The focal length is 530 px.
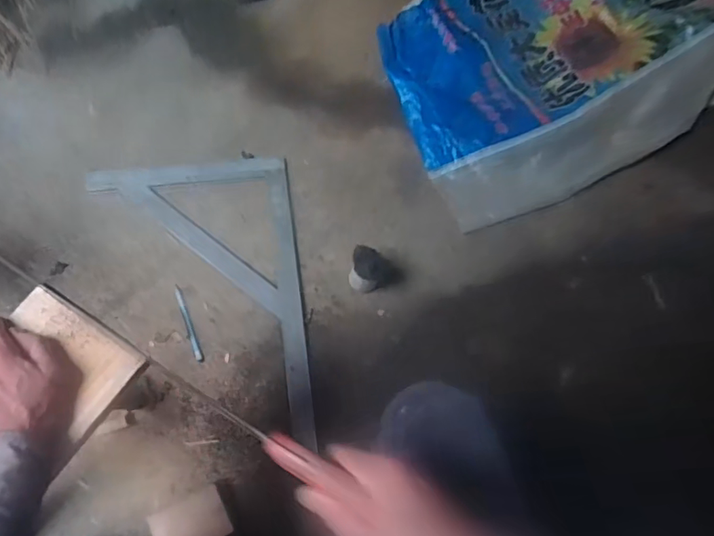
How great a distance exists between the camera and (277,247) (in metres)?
0.970

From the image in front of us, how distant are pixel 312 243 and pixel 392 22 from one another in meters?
0.538

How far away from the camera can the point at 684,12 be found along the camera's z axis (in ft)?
3.967

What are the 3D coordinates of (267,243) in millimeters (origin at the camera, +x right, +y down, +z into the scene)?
(-172, -44, 973)

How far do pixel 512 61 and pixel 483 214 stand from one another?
14.87 inches

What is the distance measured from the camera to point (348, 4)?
1.212m

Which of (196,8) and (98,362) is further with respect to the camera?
(196,8)

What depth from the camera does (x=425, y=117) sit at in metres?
1.123

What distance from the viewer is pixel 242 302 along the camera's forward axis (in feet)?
3.127

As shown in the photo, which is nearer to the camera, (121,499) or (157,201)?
(121,499)

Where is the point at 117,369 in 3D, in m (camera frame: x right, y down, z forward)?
(-0.210, 0.089, 0.429)

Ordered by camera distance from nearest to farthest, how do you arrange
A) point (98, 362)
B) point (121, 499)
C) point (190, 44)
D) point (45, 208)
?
point (98, 362) < point (121, 499) < point (45, 208) < point (190, 44)

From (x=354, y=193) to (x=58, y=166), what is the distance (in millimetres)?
599

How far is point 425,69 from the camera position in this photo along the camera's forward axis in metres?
1.175

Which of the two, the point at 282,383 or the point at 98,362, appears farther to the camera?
the point at 282,383

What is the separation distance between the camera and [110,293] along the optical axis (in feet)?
3.089

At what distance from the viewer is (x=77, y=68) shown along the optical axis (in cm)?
104.4

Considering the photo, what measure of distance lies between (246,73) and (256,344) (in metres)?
0.580

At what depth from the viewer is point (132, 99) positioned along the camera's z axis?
3.471 ft

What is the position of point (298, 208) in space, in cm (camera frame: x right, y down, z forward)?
(-12.1, -11.6, 104.6)

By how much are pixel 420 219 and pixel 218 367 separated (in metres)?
0.478

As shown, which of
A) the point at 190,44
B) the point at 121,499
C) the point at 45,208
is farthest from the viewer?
the point at 190,44

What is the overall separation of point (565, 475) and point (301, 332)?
46.9 centimetres
